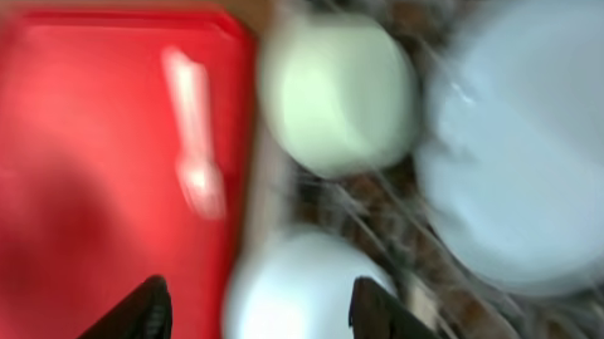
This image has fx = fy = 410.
Sideways, where's the plate at (x=548, y=121) compared to the fingertips? No need to be exact.
0.17 metres to the right.
Depth estimate for the plate at (x=548, y=121), please. No need to be exact.
Roughly 0.25 metres.
